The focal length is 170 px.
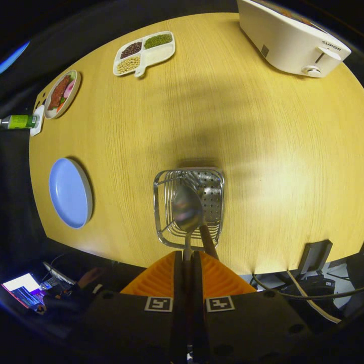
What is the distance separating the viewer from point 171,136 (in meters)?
0.271

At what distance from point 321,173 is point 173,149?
0.814 feet

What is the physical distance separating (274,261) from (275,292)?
0.248m

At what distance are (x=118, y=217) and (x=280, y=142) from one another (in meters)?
0.356

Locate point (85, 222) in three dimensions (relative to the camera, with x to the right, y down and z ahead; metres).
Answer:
(-0.238, 0.110, 0.347)

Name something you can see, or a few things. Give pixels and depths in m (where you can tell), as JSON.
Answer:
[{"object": "white appliance", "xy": [292, 40]}, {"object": "metal spoon", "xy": [187, 208]}, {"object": "dark handle", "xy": [207, 240]}, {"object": "wooden table", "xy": [292, 151], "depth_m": 0.203}, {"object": "wire cutlery holder", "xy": [165, 202]}, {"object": "green bottle", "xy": [19, 121]}]

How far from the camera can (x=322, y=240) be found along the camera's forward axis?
20.0cm

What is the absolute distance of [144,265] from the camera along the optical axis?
347 mm

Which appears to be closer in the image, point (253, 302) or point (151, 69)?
point (253, 302)

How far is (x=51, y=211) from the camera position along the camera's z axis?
465 millimetres

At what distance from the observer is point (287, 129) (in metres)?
0.199

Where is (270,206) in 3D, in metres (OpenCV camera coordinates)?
(0.139, 0.044, 0.232)

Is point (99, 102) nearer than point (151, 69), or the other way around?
point (151, 69)

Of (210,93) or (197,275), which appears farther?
(210,93)

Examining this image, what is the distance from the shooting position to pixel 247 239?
0.841 ft

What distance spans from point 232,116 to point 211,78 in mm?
91

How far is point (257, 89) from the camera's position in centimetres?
20.1

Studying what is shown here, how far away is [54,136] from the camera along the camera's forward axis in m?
0.406
